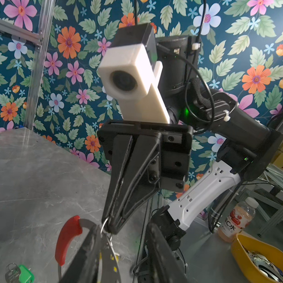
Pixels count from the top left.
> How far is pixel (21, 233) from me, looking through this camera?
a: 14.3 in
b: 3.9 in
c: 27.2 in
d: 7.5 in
a
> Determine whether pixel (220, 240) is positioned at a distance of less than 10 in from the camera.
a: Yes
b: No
b
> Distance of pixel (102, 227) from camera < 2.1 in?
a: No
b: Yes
a
